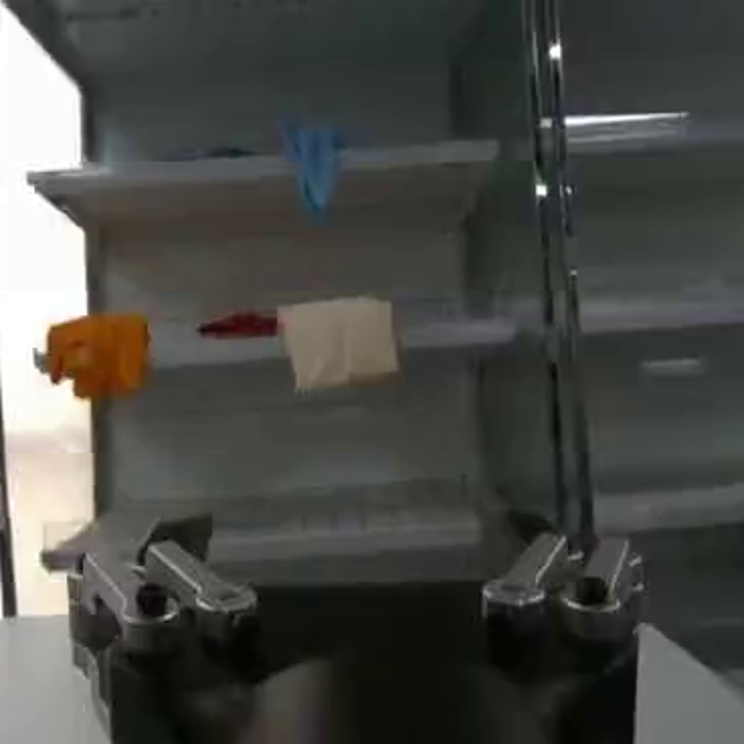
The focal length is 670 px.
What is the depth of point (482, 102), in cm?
136.8
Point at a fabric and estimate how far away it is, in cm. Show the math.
Pixel: (336, 332)
Edge pixels: (288, 349), (394, 334)
Size in pixels = √((394 − 288)² + (349 − 334)²) = 107 px
True size ≈ 19.3 cm
Distance = focal length × true size ÷ size in pixels = 670 × 19.3 ÷ 107 = 120.9 cm
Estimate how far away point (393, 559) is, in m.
1.536
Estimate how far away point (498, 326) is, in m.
1.237
